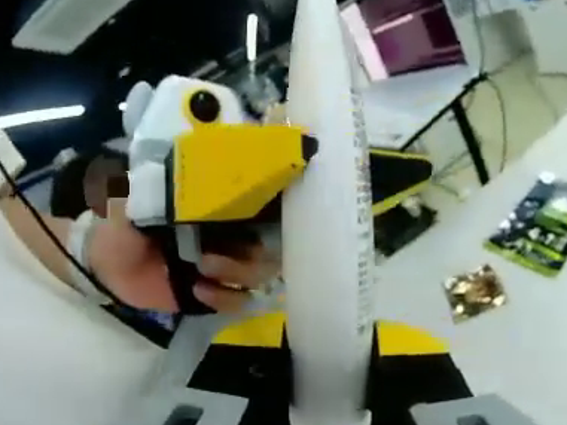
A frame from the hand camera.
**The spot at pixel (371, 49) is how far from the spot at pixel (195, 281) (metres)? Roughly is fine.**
I get 0.70 m.

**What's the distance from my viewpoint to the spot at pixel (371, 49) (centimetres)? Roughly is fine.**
Roughly 67 cm from the viewpoint.

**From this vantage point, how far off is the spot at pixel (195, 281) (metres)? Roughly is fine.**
That's 0.18 m.

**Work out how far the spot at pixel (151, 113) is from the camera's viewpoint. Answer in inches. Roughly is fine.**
Looks like 7 in.

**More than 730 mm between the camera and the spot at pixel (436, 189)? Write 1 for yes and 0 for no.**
1

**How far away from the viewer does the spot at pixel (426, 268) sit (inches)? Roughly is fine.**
Maybe 15 in.

